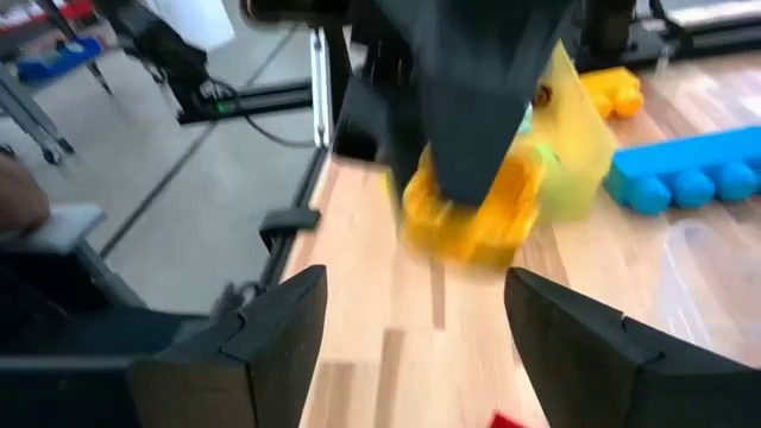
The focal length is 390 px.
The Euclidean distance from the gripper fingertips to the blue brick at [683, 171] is 30.6 centimeters.
